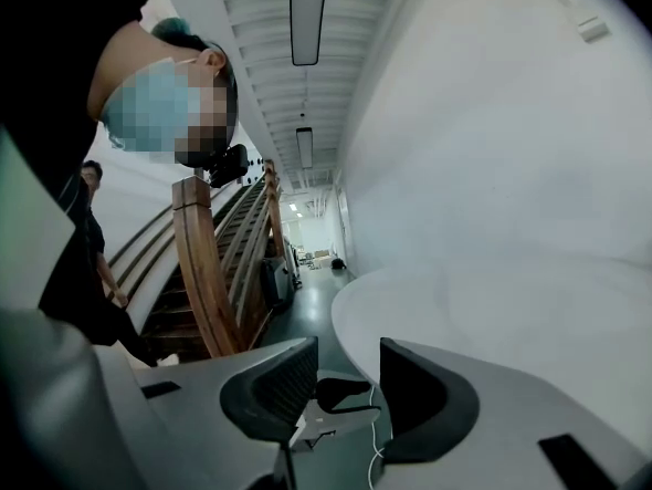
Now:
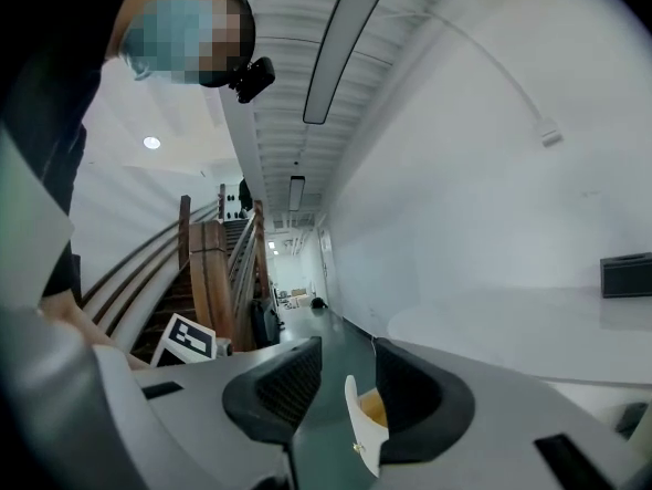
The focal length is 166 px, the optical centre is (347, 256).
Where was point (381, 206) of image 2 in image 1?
[390, 149]
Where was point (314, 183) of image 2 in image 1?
[325, 136]
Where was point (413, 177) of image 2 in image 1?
[422, 107]
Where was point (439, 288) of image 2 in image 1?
[451, 246]
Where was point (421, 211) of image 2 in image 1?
[432, 148]
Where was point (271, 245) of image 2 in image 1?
[292, 207]
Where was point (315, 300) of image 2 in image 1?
[335, 261]
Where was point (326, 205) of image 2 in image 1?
[341, 160]
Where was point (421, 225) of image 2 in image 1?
[432, 165]
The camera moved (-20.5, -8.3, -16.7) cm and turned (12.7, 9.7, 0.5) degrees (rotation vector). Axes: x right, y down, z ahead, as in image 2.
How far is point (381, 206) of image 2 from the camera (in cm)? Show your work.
Match in image 1: (390, 149)
Lens distortion: too large to triangulate
Depth ≈ 149.3 cm
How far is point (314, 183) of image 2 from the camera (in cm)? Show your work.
Match in image 1: (325, 136)
Lens distortion: too large to triangulate
Depth ≈ 295.6 cm
